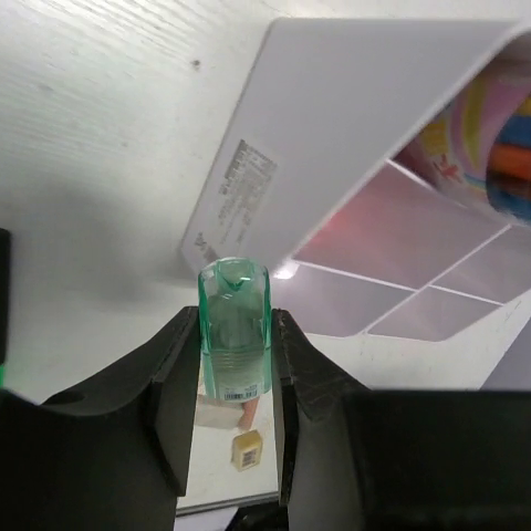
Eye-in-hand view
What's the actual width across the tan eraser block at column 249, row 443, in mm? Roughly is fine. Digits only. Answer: 26
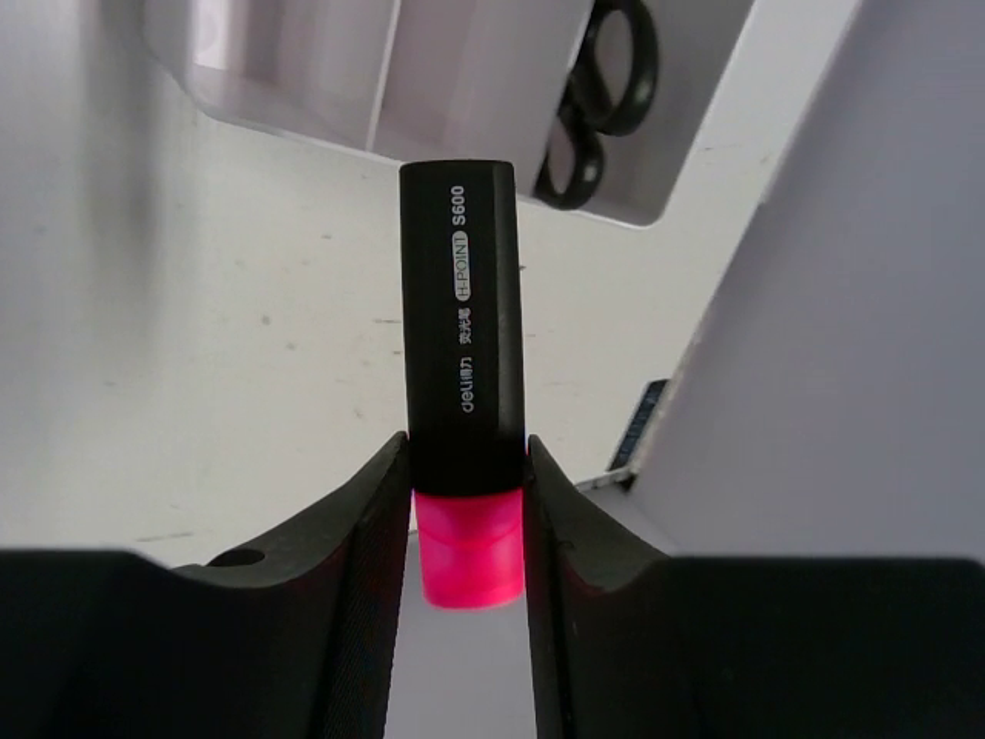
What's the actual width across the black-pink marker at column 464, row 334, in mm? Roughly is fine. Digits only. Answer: 26
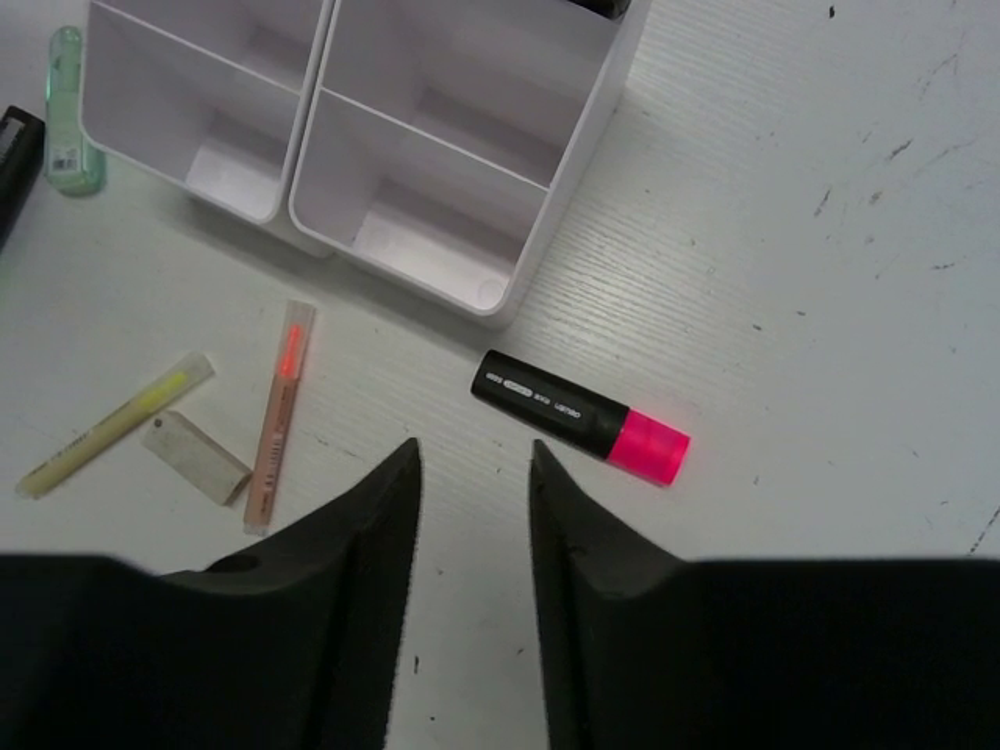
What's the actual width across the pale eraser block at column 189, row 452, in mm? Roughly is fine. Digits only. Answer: 22
